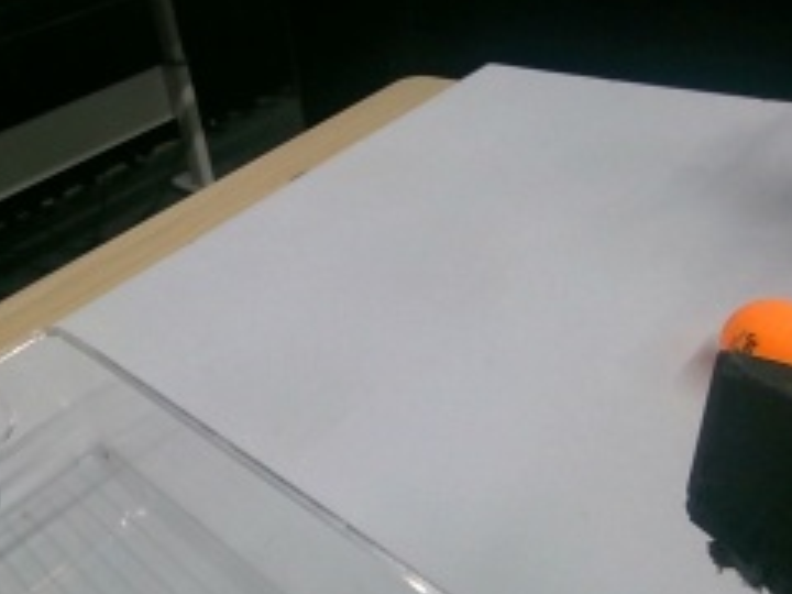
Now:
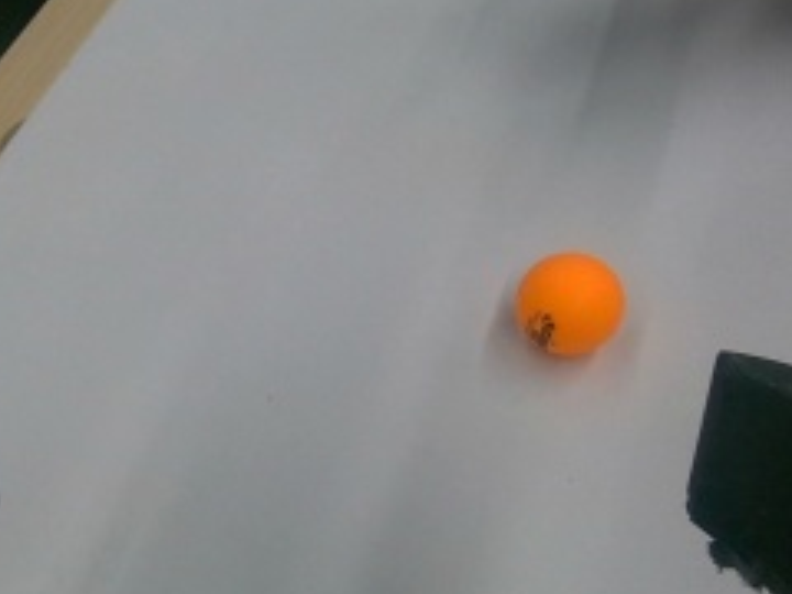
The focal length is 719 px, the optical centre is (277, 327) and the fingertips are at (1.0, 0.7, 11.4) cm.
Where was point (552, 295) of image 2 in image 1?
[758, 322]
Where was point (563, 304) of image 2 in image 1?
[767, 329]
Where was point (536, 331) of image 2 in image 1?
[738, 348]
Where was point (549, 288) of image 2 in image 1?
[755, 318]
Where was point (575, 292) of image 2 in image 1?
[781, 323]
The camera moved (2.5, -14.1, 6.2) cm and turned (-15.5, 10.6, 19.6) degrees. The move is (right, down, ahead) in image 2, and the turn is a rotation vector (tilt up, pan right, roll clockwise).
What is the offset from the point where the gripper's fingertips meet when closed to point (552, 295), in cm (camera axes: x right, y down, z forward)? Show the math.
In image 1: (758, 322)
Lens distortion: small
With the camera's turn undone = (758, 322) rotated by (15.5, -10.6, -19.6) degrees = (551, -2)
Disparity in y = -2 - 295 = -297 px
Pixels from centre = -2 - 327 = -329 px
Depth = (focal length * move down - pixels from centre * move ahead) / disparity = (719 * (-14.1) - (-329) * 6.2) / (-297) = (-10137.9 - (-2039.8)) / (-297) = -8098.1 / (-297) = 27.3 cm
Right of the camera = (x - centre x) * depth / focal length = (552 - 277) * 27.3 / 719 = 10.4 cm
Down from the camera = (y - centre y) * depth / focal length = (295 - 327) * 27.3 / 719 = -1.2 cm
From the fingertips = (right, down, depth) - fingertips = (10.4, -1.2, 27.3) - (1.0, 0.7, 11.4) = (9.4, -1.9, 15.9) cm
If I closed now, would that point be between the fingertips? no
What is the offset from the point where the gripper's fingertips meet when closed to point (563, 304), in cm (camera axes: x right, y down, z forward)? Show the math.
In image 1: (767, 329)
Lens distortion: small
With the camera's turn undone = (767, 329) rotated by (15.5, -10.6, -19.6) degrees = (560, 3)
Disparity in y = 3 - 304 = -301 px
Pixels from centre = 3 - 327 = -324 px
Depth = (focal length * move down - pixels from centre * move ahead) / disparity = (719 * (-14.1) - (-324) * 6.2) / (-301) = (-10137.9 - (-2008.8)) / (-301) = -8129.1 / (-301) = 27.0 cm
Right of the camera = (x - centre x) * depth / focal length = (563 - 277) * 27.0 / 719 = 10.7 cm
Down from the camera = (y - centre y) * depth / focal length = (304 - 327) * 27.0 / 719 = -0.9 cm
From the fingertips = (right, down, depth) - fingertips = (10.7, -0.9, 27.0) - (1.0, 0.7, 11.4) = (9.7, -1.6, 15.6) cm
If I closed now, would that point be between the fingertips? no
